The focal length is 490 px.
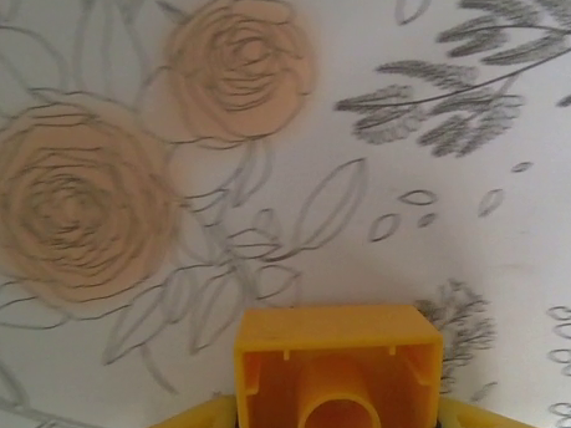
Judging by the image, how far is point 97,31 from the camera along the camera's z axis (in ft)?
0.31

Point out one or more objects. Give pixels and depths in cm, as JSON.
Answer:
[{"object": "orange-yellow brick", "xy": [336, 371], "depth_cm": 7.7}]

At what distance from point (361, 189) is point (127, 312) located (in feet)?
0.17

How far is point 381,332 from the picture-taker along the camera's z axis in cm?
7.7

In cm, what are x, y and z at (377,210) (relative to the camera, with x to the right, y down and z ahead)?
(1.8, -0.1, 9.3)

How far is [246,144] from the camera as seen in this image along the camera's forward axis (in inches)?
3.68

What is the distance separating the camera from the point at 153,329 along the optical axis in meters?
0.10

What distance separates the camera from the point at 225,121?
9.3cm

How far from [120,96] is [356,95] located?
0.144ft

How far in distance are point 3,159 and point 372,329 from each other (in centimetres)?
7.5

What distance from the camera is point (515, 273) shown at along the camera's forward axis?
9.2 centimetres

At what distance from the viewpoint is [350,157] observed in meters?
0.09

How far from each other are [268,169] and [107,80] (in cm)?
3.4

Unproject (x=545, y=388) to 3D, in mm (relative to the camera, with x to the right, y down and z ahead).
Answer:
(54, 36, 94)

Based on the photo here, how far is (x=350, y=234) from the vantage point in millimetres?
94
